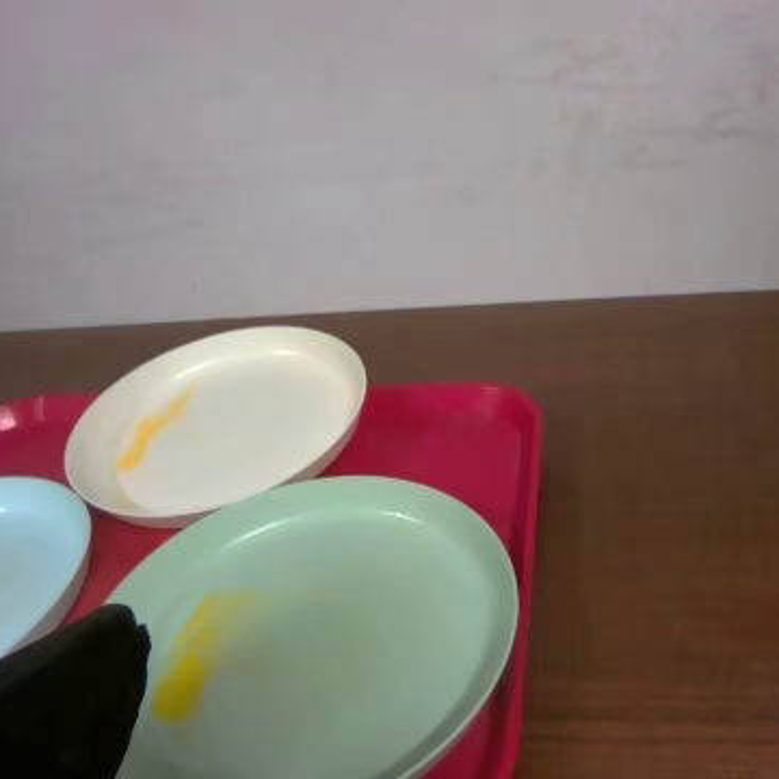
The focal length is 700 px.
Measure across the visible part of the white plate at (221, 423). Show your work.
Real span ≈ 18.7 cm
Opposite edges: (67, 479), (362, 366)
Span in the image = √((362 − 67)² + (479 − 366)²) = 316 px
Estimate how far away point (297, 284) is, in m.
0.64
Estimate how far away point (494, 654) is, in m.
0.29
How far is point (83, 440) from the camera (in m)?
0.44
